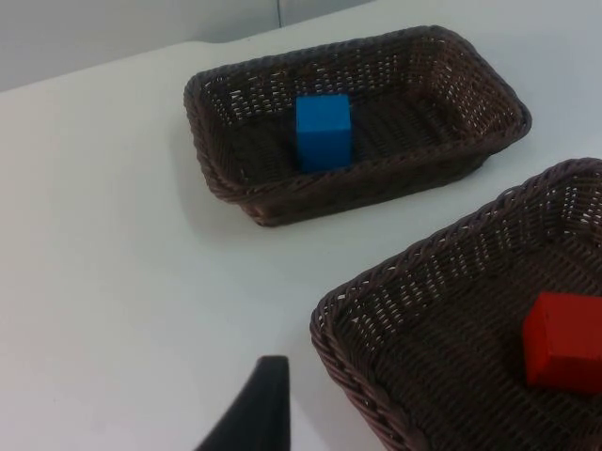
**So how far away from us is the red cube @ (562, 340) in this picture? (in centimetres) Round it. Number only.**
37

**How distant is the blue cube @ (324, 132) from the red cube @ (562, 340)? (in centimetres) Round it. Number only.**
26

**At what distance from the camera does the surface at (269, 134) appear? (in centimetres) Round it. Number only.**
60

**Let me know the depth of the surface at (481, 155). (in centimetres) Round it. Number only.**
52

